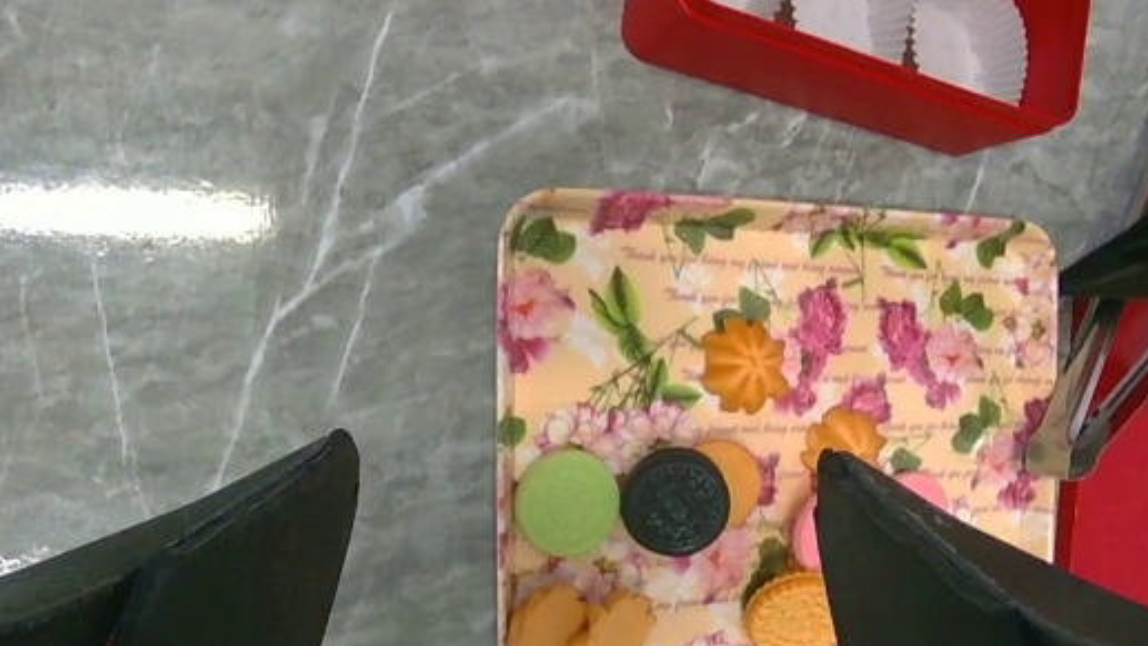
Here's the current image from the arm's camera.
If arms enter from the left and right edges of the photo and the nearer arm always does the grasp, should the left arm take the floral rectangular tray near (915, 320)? no
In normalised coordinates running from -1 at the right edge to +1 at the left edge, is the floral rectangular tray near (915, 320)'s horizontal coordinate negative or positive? negative
